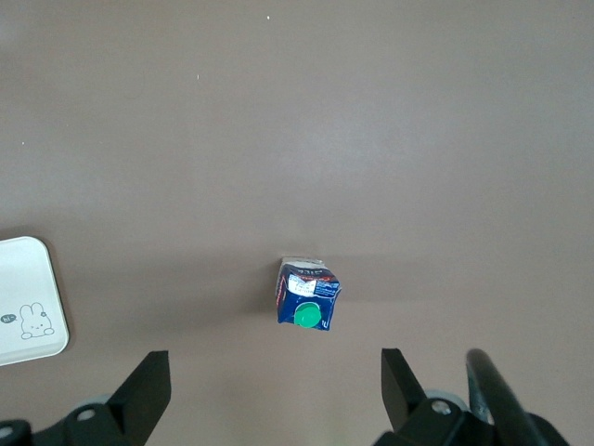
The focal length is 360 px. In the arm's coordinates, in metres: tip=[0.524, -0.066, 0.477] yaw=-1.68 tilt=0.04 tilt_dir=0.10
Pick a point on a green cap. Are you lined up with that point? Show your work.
Green cap: at (308, 315)
Going straight down, the gripper lands at: (293, 237)
Error right in the image: about 0.021 m
Error up in the image: about -0.075 m
Image right, in the arm's axes = (cos(yaw), sin(yaw)) = (cos(-1.68), sin(-1.68)) = (-0.109, -0.994)
Image up, in the arm's axes = (-sin(yaw), cos(yaw)) = (0.994, -0.109)
Move = error right * image right + error up * image up = 0.021 * (-0.109, -0.994) + (-0.075) * (0.994, -0.109) = (-0.077, -0.013) m
Goal = tip + move = (0.524, -0.066) + (-0.077, -0.013) = (0.447, -0.079) m
Distance to move = sqrt((-0.077)^2 + (-0.013)^2) = 0.078 m
Lined up (within 0.02 m)? 0.078 >= 0.02, so no
